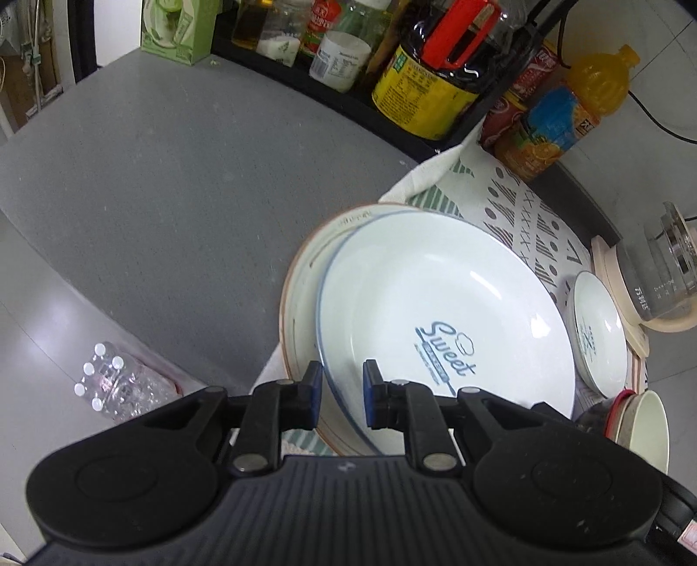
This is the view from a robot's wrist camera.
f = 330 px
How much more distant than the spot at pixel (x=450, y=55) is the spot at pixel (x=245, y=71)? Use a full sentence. The front-to-back separation from the spot at pixel (x=450, y=55) back to the spot at pixel (x=245, y=71) is 0.061 meters.
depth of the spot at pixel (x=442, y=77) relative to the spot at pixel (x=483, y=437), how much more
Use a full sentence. From the viewpoint, the spot at pixel (x=442, y=77) is farther than the spot at pixel (x=483, y=437) by approximately 0.178 meters.
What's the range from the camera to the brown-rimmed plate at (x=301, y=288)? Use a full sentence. Seen from the camera, the brown-rimmed plate at (x=301, y=288) lies at a depth of 0.182 meters.
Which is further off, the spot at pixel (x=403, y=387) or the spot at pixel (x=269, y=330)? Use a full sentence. Out of the spot at pixel (x=403, y=387) and the spot at pixel (x=269, y=330), the one further from the camera is the spot at pixel (x=269, y=330).
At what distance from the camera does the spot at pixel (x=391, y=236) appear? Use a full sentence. The range from the camera to the spot at pixel (x=391, y=236) is 0.216 meters.
